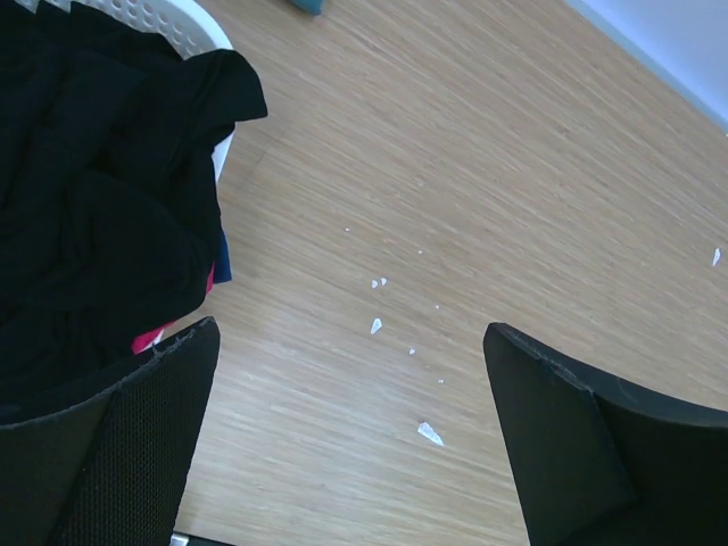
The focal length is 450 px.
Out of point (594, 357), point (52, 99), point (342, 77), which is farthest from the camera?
point (594, 357)

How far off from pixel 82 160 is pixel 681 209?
70.2 cm

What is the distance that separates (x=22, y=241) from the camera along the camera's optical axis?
226mm

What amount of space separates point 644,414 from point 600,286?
1.756 ft

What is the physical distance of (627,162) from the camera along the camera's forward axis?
1.905 feet

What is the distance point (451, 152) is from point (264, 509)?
15.60 inches

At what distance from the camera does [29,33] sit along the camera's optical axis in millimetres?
285

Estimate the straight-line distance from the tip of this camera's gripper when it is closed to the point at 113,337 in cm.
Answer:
18.4

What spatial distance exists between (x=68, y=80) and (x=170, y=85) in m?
0.058

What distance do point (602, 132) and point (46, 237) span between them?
0.602 meters

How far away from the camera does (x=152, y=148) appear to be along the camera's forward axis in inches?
10.53

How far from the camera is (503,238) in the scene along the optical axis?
0.501 meters

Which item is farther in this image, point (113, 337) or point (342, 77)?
point (342, 77)

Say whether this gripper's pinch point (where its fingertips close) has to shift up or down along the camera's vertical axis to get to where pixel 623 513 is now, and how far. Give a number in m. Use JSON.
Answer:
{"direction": "down", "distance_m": 0.023}

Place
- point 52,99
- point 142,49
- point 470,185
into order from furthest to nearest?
point 470,185 > point 142,49 > point 52,99

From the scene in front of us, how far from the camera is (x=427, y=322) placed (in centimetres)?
46.0

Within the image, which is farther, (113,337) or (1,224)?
(113,337)

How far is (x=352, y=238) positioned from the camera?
0.437m

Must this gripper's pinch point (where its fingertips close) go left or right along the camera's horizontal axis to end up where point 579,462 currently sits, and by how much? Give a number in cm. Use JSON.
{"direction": "right", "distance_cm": 4.7}

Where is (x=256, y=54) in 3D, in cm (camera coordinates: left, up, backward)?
(10.2, 20.8, -41.6)

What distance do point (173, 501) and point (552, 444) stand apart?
95 millimetres

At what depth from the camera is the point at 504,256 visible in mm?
500

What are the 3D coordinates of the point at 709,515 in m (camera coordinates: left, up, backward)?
(-0.048, -0.033, -0.061)

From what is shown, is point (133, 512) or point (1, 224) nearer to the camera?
point (133, 512)

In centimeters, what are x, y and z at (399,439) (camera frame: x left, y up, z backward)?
(-3.4, -16.2, -44.1)

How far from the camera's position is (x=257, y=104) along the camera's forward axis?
0.309 metres

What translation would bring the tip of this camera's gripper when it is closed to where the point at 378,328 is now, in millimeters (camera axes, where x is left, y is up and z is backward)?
(-16, -34, -291)
